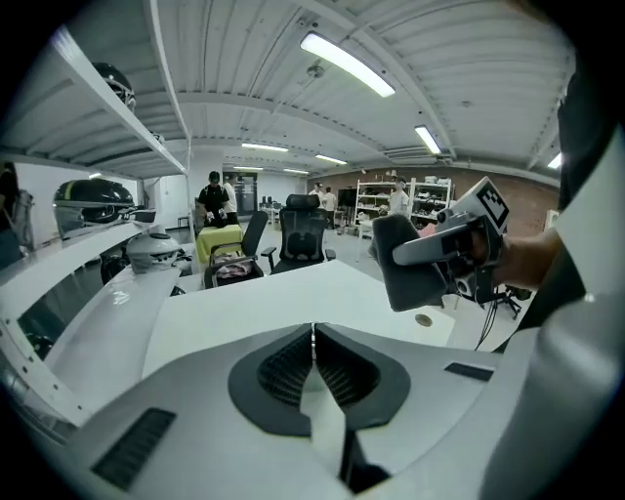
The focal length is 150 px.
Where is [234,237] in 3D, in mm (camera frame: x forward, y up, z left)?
(2076, 208, 1153)

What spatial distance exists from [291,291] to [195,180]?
5.655 metres

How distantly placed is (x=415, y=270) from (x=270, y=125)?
415.0 cm

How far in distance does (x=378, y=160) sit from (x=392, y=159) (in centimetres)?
62.8

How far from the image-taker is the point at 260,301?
0.462m

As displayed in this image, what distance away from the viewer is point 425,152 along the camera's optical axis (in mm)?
2841

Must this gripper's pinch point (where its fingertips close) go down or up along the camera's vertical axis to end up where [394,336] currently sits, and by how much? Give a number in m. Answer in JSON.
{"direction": "down", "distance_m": 0.169}

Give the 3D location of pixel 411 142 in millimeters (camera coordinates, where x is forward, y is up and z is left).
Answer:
(2782, 2750, -2504)

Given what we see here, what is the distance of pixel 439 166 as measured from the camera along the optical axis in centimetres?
293.1

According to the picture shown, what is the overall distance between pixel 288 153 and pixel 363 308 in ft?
18.340

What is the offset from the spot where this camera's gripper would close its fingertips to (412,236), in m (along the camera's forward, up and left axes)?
(0.053, 0.072, -0.117)

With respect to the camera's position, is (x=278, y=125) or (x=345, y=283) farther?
(x=278, y=125)

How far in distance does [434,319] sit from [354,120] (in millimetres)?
3678

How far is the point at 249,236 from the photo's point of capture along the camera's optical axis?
4.327ft

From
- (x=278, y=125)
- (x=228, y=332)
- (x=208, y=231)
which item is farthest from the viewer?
(x=278, y=125)

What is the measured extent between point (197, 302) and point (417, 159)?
16.597 ft

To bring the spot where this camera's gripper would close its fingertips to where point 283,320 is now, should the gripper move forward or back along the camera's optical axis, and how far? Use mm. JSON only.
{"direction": "forward", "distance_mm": 277}

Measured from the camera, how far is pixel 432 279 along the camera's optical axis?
0.148 m

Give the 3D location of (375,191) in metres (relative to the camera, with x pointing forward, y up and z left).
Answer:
(4.310, 1.904, -2.032)

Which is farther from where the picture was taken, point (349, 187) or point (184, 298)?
point (349, 187)

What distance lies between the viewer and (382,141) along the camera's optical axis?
3.156 metres

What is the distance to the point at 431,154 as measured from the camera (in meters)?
2.762

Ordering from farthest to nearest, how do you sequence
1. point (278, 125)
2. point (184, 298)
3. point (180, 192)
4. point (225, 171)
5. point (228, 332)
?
point (225, 171) → point (180, 192) → point (278, 125) → point (184, 298) → point (228, 332)

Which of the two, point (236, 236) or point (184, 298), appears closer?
point (184, 298)

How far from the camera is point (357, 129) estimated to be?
2.801m

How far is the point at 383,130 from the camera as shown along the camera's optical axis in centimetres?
262.1

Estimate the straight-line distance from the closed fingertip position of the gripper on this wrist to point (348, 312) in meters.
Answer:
0.355
